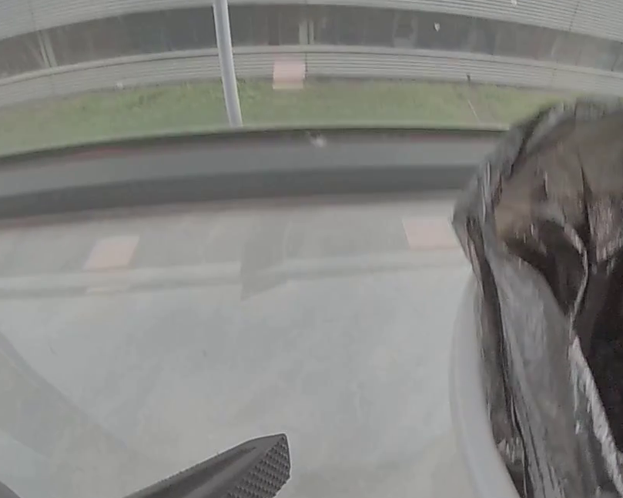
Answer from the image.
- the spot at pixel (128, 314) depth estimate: 434 mm
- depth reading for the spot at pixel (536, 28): 427 mm
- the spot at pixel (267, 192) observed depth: 524 mm
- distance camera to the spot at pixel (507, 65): 471 mm
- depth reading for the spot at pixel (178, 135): 552 mm
